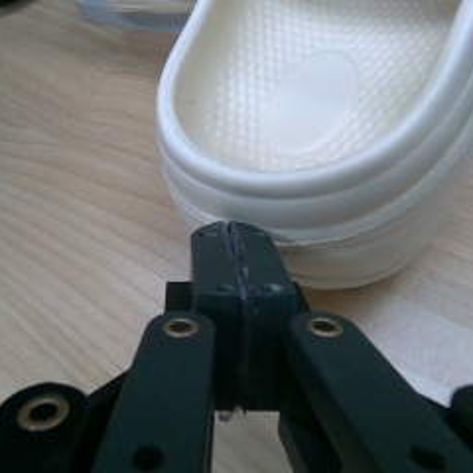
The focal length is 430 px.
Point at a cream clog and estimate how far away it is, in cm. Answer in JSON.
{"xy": [326, 119], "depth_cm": 11.2}
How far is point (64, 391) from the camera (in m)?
0.060
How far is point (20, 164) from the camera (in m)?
0.216
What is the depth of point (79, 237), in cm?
18.3
